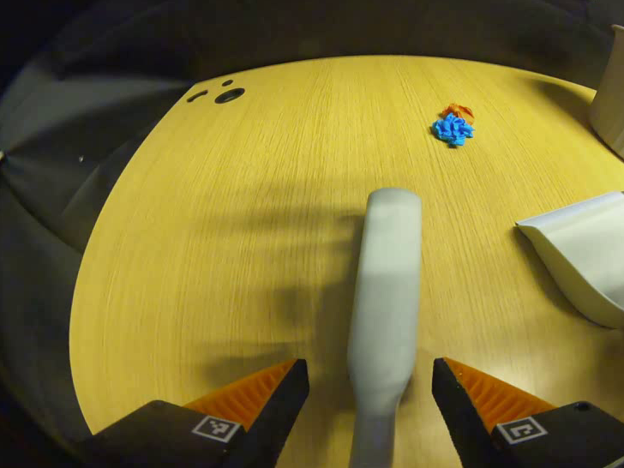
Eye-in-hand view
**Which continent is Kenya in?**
Kenya is in Africa.

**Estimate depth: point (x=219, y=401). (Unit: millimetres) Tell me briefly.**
It's 94 millimetres away.

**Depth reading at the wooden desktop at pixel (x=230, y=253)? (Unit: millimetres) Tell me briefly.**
235 millimetres or so.

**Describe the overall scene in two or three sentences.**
A gripper with orange pads and square printed markers reaches over a yellowish wood-grain table. A long, pale grey object stretches between its fingers, with a white curved item to the right and small blue and orange pieces farther back. Dark material surrounds the table.

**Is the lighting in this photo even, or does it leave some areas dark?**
Uneven, with dark edges

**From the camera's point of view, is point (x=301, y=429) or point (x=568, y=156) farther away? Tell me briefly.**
Point (x=568, y=156) is further away.

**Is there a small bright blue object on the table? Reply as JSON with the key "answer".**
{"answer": "yes"}

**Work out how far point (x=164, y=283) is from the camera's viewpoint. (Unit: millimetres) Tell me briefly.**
Roughly 233 millimetres.

